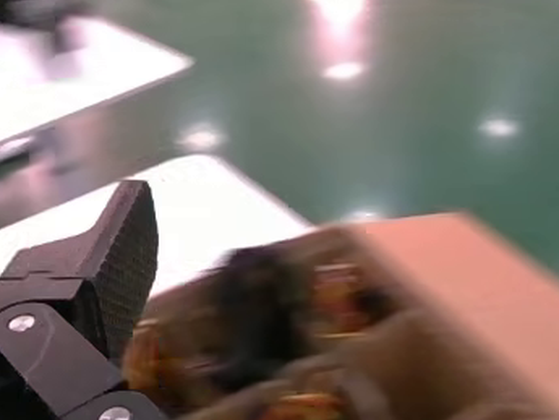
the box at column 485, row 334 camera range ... 51 centimetres.
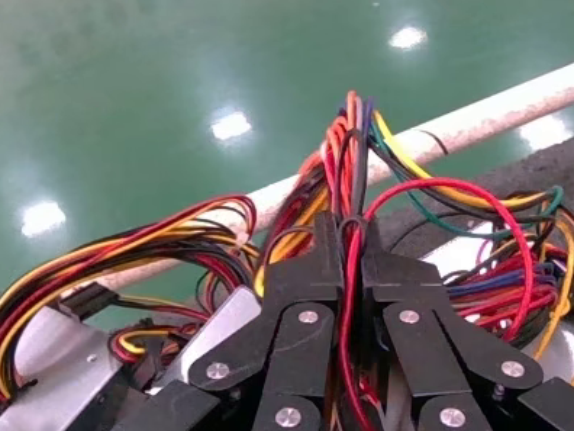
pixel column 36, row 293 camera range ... 26 centimetres.
